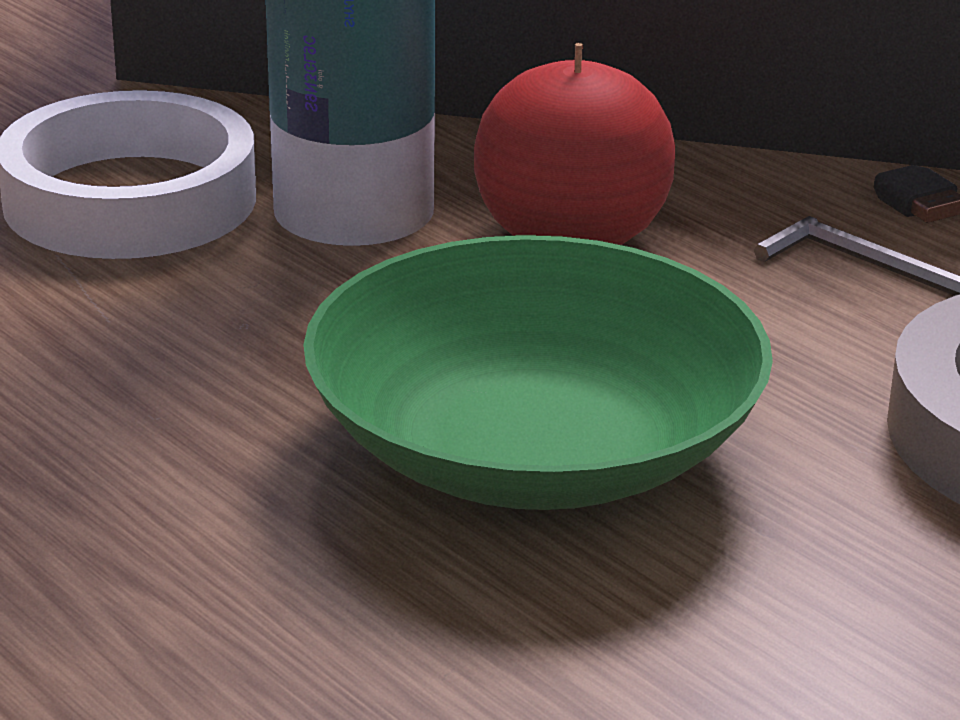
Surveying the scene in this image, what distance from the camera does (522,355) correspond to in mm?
719

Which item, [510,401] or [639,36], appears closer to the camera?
[510,401]

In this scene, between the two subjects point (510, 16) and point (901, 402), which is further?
point (510, 16)

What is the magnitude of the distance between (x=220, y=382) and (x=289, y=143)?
11.3 cm

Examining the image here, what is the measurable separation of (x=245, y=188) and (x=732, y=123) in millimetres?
199

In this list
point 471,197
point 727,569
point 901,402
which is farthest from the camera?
point 471,197

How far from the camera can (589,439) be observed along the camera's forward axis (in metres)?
0.68

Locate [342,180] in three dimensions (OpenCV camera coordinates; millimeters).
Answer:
(-49, -64, 785)

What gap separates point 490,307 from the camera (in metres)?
0.72

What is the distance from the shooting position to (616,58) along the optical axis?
0.87 meters

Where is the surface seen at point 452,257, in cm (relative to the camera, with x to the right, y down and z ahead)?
(-0.9, -3.4, 72.1)

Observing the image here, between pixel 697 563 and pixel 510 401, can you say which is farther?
pixel 510 401

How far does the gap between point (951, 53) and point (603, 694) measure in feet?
1.18

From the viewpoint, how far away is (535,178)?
75.7 centimetres

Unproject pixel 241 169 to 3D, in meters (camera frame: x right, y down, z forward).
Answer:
(-0.087, -0.070, 0.803)

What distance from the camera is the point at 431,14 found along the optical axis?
2.548 feet

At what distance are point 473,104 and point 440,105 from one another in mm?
14

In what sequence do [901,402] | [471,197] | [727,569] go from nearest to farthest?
[727,569] < [901,402] < [471,197]

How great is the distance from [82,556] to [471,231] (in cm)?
23.4

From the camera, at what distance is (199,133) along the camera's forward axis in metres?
0.85

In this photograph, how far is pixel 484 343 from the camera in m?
0.72

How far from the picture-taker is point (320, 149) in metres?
0.78

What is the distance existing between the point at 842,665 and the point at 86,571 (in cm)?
21.3
